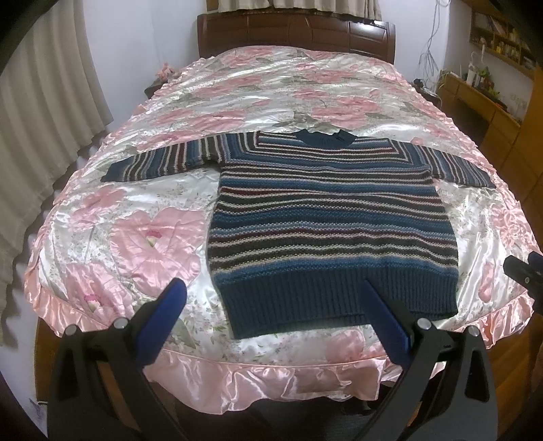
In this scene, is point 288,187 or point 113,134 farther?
point 113,134

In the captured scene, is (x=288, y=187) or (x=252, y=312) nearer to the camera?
(x=252, y=312)

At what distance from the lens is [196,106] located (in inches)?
29.79

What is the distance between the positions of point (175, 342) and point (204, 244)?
17.4 cm

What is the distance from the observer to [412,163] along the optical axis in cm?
47.9

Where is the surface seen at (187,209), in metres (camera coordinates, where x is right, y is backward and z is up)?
(-0.169, -0.389, 0.028)

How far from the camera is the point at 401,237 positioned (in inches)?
13.22

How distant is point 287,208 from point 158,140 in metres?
0.51

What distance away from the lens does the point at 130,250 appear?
32.2 cm

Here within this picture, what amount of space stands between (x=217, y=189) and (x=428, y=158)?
606mm

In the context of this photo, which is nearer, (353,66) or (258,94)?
(258,94)

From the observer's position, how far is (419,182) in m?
0.42

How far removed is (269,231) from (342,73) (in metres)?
1.30

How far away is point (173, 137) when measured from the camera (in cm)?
58.8

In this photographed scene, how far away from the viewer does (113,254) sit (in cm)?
31.3

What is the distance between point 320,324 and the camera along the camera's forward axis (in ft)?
0.88

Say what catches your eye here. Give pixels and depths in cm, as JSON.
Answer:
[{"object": "bed", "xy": [237, 377], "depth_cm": 24.2}]

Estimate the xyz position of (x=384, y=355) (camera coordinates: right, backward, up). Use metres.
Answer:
(0.170, -0.238, -0.202)
